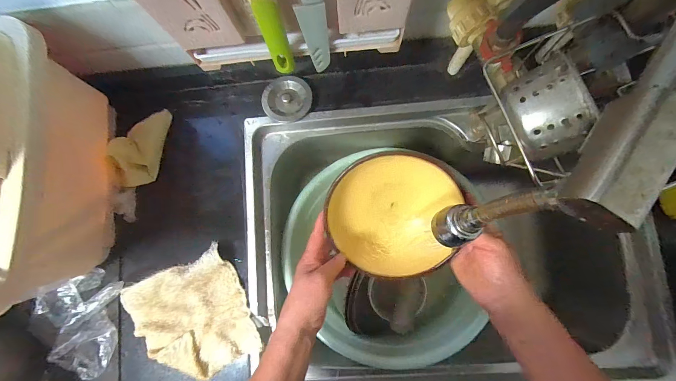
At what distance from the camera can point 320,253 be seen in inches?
14.80

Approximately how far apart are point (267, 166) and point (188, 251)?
0.21 metres

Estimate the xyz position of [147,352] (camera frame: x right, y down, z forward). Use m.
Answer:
(-0.294, 0.250, 0.440)

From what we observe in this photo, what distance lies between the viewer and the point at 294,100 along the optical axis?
478mm

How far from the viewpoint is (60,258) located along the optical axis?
37.3 cm

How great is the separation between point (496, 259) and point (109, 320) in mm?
576

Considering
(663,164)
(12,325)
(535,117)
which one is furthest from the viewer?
(12,325)

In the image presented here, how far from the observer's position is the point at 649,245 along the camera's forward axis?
16.54 inches

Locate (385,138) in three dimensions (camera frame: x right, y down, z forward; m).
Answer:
(0.092, -0.100, 0.549)

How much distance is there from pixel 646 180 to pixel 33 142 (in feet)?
1.75

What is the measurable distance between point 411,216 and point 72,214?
1.556ft

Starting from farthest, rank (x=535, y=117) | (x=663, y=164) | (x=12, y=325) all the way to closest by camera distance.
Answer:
1. (x=12, y=325)
2. (x=535, y=117)
3. (x=663, y=164)

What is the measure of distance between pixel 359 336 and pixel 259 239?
23.6 centimetres

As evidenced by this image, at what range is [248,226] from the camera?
46.0 cm

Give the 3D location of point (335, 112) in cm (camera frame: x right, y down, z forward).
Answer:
(-0.4, -12.8, 47.1)

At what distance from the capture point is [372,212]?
1.407 ft

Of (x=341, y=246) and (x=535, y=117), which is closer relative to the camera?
(x=535, y=117)

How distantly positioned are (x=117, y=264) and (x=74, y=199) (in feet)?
0.46

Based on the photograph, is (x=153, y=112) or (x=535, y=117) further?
(x=153, y=112)

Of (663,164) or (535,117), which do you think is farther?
(535,117)

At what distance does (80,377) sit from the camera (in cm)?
43.8

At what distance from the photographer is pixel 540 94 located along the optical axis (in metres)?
0.19

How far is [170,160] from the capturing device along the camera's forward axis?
19.66 inches
